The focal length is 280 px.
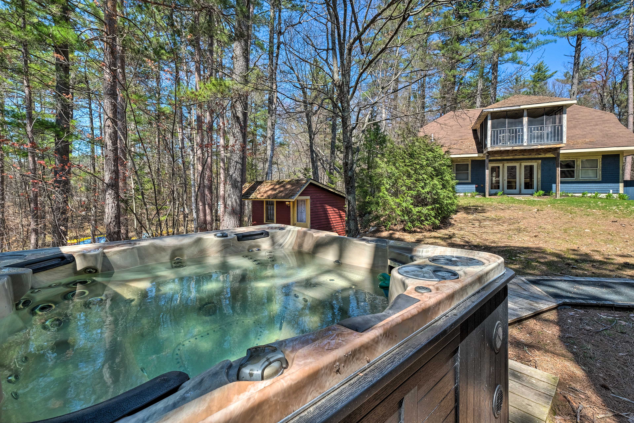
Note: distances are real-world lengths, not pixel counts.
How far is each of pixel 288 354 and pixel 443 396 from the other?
687 mm

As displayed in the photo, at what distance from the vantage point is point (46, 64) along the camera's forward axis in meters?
5.11

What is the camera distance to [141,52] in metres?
3.78

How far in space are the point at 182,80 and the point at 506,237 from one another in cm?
733

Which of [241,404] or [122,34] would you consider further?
[122,34]

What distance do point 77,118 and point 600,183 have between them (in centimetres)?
1738

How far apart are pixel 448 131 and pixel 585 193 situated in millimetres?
5894

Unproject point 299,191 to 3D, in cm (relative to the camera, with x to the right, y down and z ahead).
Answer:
(-45, -52, 727)

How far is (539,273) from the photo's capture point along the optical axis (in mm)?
3801

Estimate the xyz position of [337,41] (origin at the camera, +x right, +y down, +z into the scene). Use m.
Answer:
(0.44, -3.74, 6.11)

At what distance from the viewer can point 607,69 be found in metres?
15.2

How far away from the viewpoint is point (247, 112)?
6898mm

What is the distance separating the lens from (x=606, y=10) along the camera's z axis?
11.9 m

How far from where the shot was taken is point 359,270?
8.00 ft

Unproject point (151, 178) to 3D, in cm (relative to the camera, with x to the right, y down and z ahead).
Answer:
(-260, -52, 436)

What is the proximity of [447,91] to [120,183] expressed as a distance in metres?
9.60

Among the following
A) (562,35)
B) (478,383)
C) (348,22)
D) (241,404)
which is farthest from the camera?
(562,35)

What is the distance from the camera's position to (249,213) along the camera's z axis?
1128cm

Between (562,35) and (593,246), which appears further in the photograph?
(562,35)

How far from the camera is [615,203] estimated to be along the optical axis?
28.7 ft

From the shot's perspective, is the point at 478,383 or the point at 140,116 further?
the point at 140,116

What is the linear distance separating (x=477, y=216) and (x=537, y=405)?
690 cm

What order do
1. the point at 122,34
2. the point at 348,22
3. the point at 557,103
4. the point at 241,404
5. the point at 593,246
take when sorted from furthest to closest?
the point at 557,103 → the point at 348,22 → the point at 593,246 → the point at 122,34 → the point at 241,404
